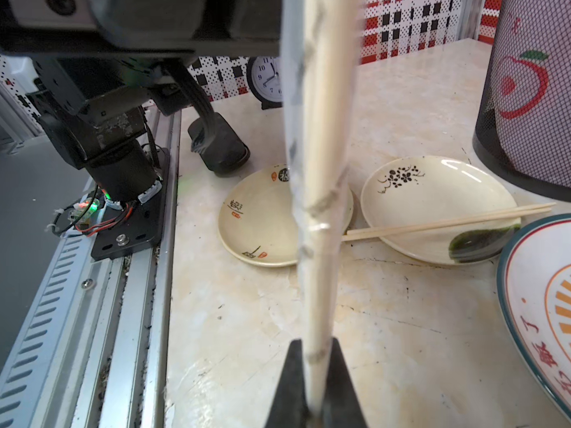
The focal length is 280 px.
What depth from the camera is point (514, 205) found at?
0.256m

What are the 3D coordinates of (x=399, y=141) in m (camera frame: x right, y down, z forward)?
(0.169, -0.100, 0.390)

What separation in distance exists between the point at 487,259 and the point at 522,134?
137mm

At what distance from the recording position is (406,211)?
0.958 feet

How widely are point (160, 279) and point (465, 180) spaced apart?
34.5 cm

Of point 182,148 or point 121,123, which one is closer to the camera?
point 121,123

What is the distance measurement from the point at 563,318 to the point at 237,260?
277 mm

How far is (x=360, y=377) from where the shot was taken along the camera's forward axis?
198 mm

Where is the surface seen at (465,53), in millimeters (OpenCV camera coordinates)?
(410, -339, 582)

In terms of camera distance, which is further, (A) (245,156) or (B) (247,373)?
(A) (245,156)

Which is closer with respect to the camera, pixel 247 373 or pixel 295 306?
pixel 247 373

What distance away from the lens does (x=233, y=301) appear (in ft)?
0.852

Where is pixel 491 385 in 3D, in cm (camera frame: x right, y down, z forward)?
(14.1, 10.9, 17.9)

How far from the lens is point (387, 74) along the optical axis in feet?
1.851

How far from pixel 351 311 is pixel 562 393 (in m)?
0.136

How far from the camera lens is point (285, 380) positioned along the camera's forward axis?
8.0cm

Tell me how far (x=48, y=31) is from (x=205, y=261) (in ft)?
0.786

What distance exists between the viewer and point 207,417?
20.2cm

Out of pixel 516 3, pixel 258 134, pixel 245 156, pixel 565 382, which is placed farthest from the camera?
pixel 258 134

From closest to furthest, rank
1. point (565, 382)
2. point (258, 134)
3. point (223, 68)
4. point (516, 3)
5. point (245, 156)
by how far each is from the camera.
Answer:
point (565, 382)
point (516, 3)
point (245, 156)
point (258, 134)
point (223, 68)

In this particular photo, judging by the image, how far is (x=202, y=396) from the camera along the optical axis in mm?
211

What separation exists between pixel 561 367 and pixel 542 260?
0.284 ft

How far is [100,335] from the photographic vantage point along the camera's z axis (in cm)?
25.9
